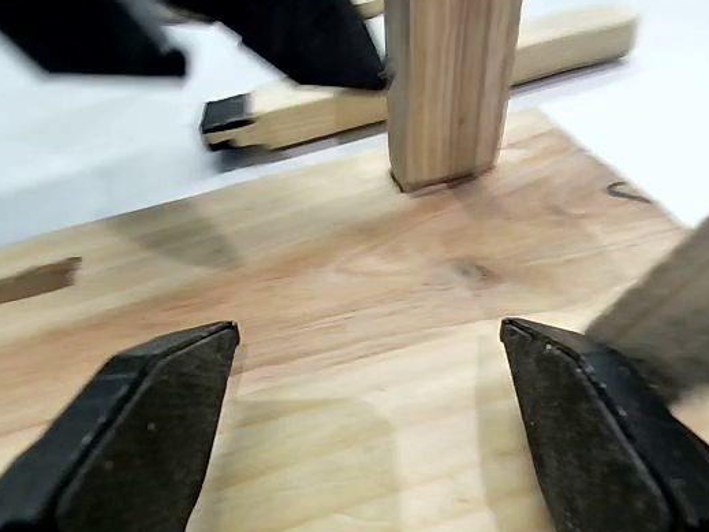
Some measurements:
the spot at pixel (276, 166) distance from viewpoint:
21.8 cm
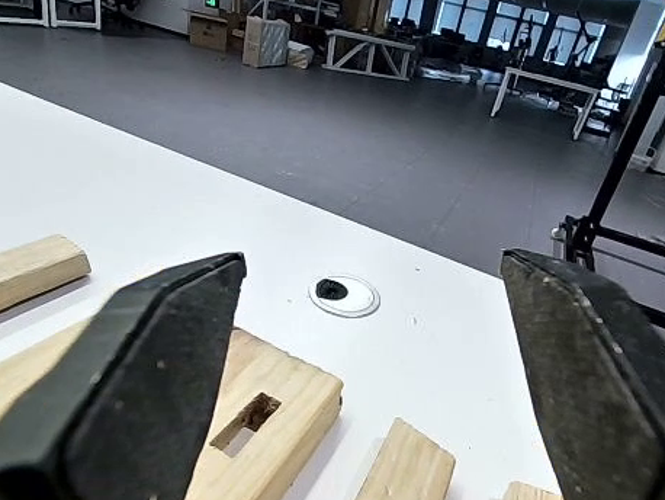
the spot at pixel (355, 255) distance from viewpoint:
42.7 cm
